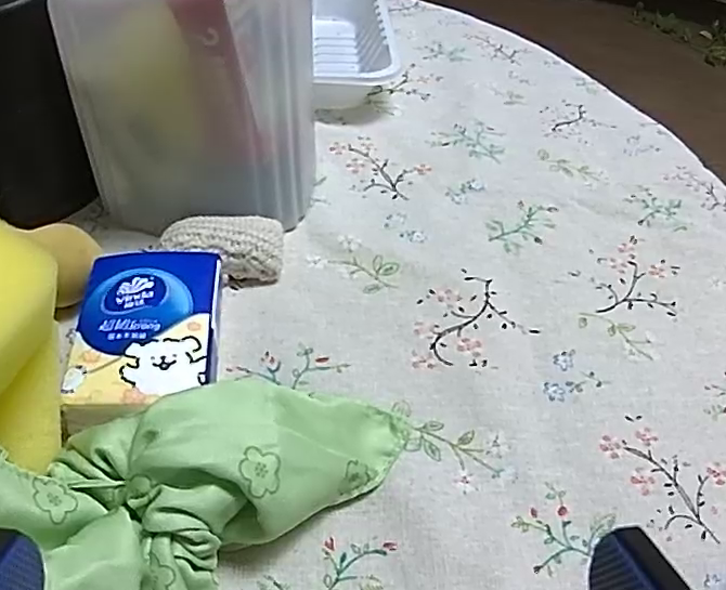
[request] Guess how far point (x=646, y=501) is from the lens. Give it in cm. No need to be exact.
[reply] I'd say 21 cm.
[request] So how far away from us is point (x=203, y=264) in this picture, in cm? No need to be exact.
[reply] The camera is 25 cm from point (x=203, y=264).
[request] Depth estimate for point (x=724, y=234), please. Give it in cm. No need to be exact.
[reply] The camera is 33 cm from point (x=724, y=234).
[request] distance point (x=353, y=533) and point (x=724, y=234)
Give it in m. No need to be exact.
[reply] It's about 0.26 m.
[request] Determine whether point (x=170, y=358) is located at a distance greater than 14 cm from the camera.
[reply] yes
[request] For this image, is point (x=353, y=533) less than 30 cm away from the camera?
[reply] yes
